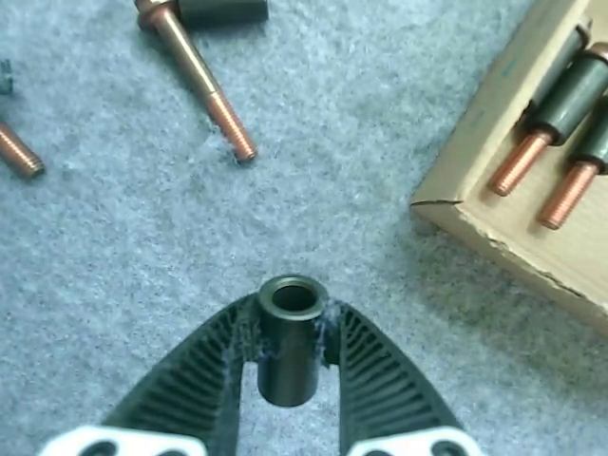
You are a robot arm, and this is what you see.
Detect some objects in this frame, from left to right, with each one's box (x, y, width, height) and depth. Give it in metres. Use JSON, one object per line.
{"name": "copper bolt", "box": [0, 123, 45, 56], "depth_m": 0.171}
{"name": "copper bolt", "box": [135, 0, 121, 162], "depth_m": 0.168}
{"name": "cardboard box", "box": [411, 0, 197, 336], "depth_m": 0.195}
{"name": "copper bolt", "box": [488, 130, 66, 67], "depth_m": 0.182}
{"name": "copper bolt", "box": [538, 162, 61, 68], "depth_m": 0.183}

